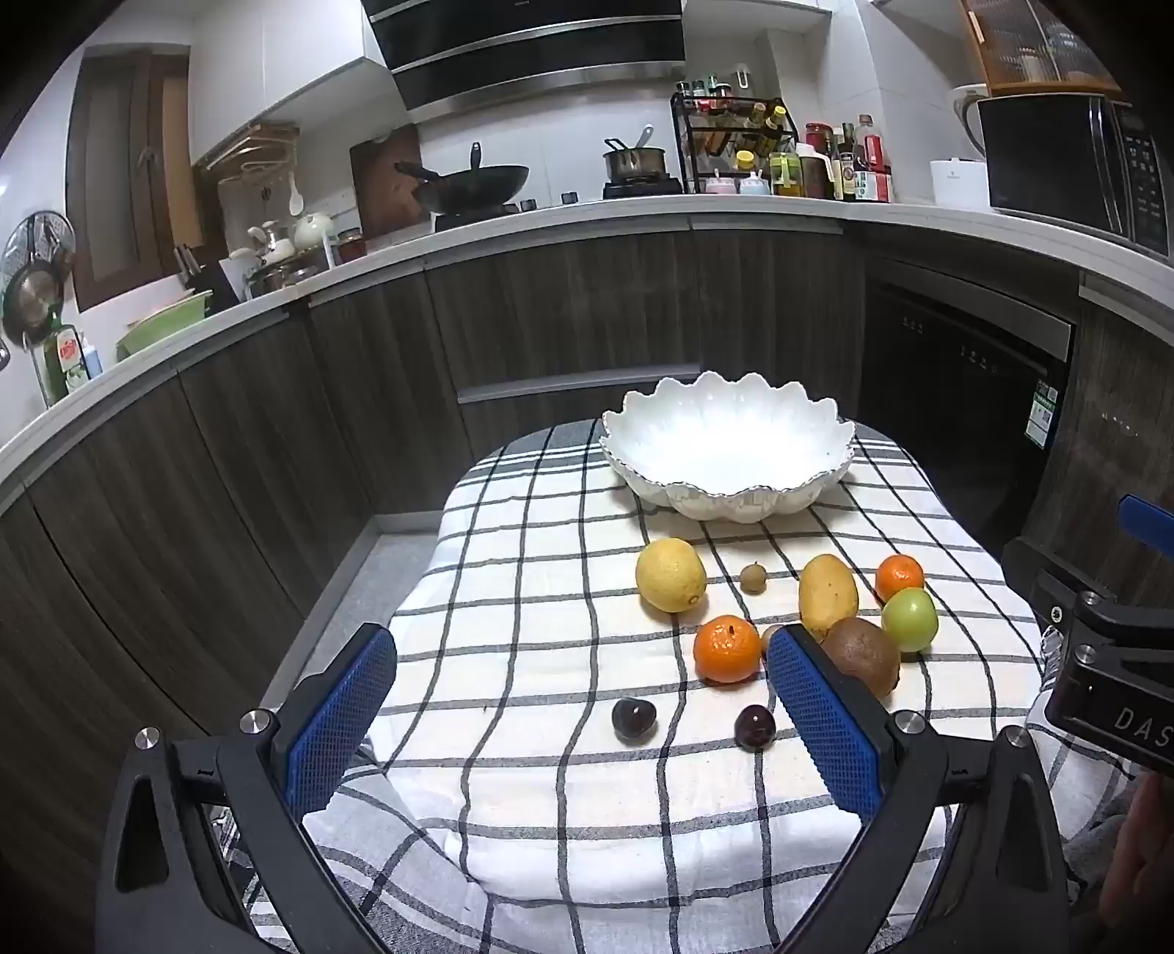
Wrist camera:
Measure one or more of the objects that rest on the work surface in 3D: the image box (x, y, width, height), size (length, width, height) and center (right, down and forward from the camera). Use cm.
1. dark red cherry: [734, 704, 42, 47]; [2.3, 2.2, 2.2]; [10.3, 15.5, 23.2] cm
2. dark red cherry: [612, 697, 45, 45]; [2.5, 2.4, 2.3]; [2.9, 15.4, 25.2] cm
3. orange tangerine: [693, 615, 69, 68]; [4.4, 3.7, 3.7]; [9.5, 12.0, 27.9] cm
4. yellow lemon: [635, 538, 72, 75]; [4.9, 4.7, 4.9]; [6.6, 8.3, 33.8] cm

